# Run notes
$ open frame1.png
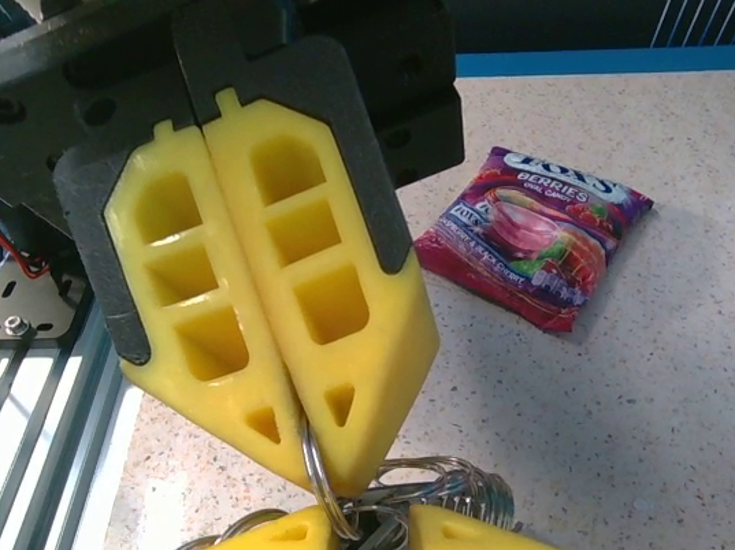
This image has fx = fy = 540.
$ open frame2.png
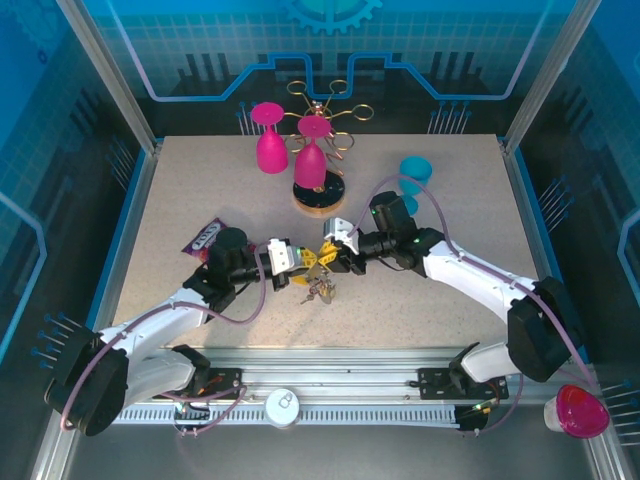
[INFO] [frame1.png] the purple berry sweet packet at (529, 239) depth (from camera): 14.6 in
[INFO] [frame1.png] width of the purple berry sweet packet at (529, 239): 4.5 in
